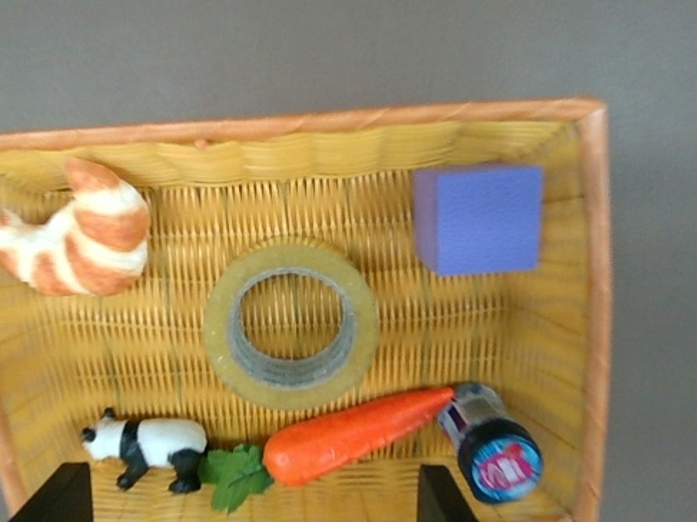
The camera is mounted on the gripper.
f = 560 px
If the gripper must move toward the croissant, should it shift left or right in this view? left
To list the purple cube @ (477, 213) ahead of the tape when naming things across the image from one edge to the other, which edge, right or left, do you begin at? right
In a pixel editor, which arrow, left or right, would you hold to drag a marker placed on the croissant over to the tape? right
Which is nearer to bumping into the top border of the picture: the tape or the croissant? the croissant
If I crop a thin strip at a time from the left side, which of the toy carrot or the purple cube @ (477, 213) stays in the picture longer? the purple cube
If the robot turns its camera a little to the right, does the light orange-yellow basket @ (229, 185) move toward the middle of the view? no
